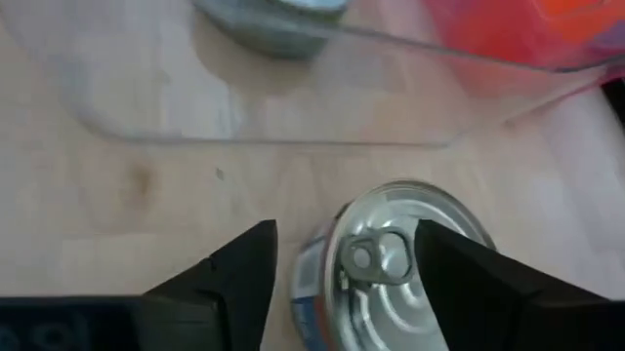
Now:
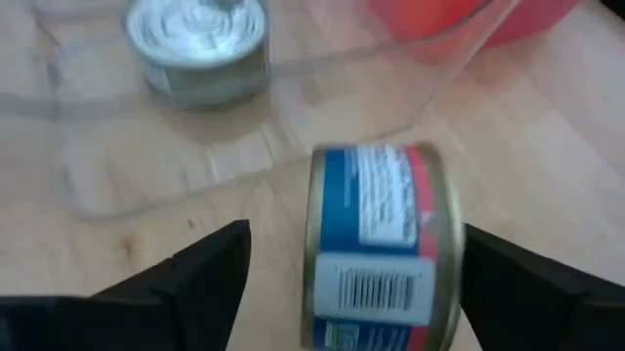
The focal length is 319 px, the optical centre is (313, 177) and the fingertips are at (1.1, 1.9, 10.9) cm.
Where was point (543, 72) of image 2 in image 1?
[551, 136]
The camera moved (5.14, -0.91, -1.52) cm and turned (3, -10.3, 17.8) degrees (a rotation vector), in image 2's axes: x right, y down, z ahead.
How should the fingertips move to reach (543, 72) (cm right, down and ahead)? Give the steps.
Match in image 1: (551, 136)
Lens distortion: small
With the camera's turn undone = (551, 136) rotated by (-3, 10.3, -17.8) degrees = (623, 56)
Shift in x = 623 − 543 = 80 px
Pixels from centre = 623 − 313 = 310 px
Depth = (focal length × move right − pixels from centre × move ahead) ÷ shift = (319 × 5.14 − 310 × (-1.52)) ÷ 80 = (1639.66 − (-471.2)) ÷ 80 = 2110.86 ÷ 80 = 26.4 cm
Right of the camera ≈ 19.3 cm
Down from the camera ≈ -8.8 cm
Offset = (right, down, depth) − fingertips = (19.3, -8.8, 26.4) − (1.1, 1.9, 10.9) = (18.2, -10.7, 15.5) cm
Would closing now pinch that exact spot? no
